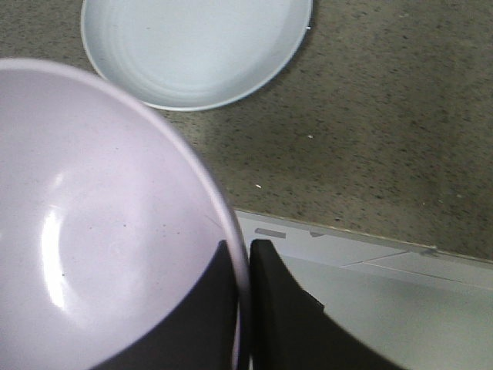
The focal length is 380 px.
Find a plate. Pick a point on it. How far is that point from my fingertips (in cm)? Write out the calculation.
Where the fingertips would meet: pixel (247, 267), depth ≈ 12.0 cm
Plate: pixel (192, 45), depth ≈ 38.1 cm
Forward = object depth - fingertip depth = 38.1 - 12.0 = 26.1 cm
Right of the fingertips ≈ -5.4 cm
Down from the fingertips ≈ -15.6 cm
Distance = √(forward² + right² + down²) = √(26.1² + (-5.4)² + (-15.6)²) = 30.9 cm
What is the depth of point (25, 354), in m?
0.152
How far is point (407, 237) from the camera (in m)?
0.316
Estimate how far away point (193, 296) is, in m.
0.083
